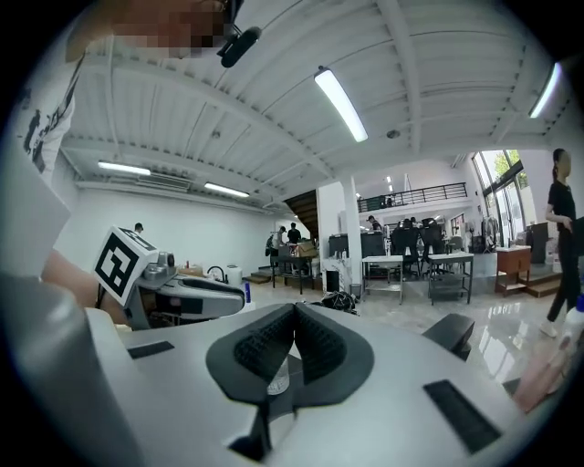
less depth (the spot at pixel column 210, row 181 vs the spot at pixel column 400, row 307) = spot at pixel column 400, row 307
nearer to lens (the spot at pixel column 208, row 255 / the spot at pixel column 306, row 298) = spot at pixel column 306, row 298
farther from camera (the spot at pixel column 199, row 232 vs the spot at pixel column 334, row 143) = spot at pixel column 199, row 232
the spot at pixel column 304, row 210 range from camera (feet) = 16.5
